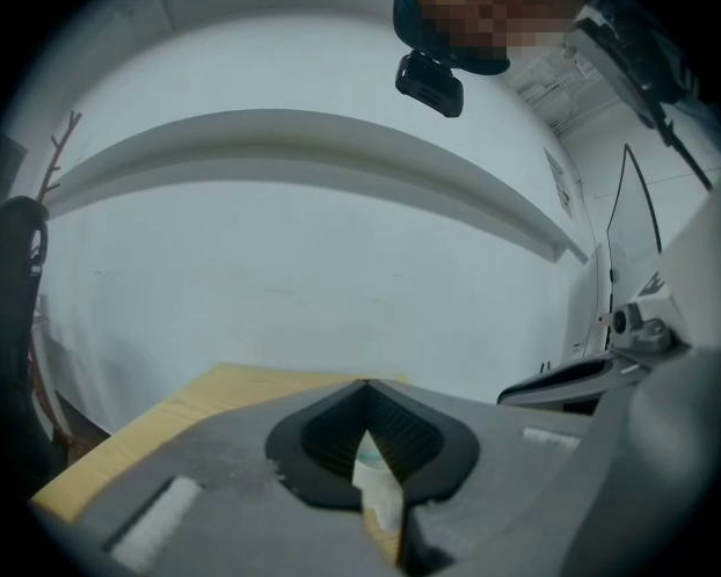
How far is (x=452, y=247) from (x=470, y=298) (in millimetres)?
214

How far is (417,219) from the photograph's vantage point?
0.57 metres

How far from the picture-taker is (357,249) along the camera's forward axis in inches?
20.52

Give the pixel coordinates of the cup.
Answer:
[377,494]

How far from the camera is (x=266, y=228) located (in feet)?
1.50

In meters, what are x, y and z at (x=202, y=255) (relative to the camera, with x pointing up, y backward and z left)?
(0.098, -0.412, 0.473)

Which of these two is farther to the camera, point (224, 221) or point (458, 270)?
point (458, 270)

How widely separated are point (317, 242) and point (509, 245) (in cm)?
88.3

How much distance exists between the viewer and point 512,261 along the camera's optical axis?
2.294 ft

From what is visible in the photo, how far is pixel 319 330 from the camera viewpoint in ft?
1.63

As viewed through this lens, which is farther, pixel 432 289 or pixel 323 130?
pixel 432 289

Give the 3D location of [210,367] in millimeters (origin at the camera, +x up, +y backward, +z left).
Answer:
(-246, -413, 461)

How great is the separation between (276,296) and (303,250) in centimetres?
15.1

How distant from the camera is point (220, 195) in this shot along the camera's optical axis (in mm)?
419

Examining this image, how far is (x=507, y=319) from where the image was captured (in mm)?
692

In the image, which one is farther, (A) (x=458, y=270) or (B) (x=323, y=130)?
(A) (x=458, y=270)

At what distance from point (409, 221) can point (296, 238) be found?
372 millimetres

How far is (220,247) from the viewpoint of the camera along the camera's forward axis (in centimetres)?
42.7
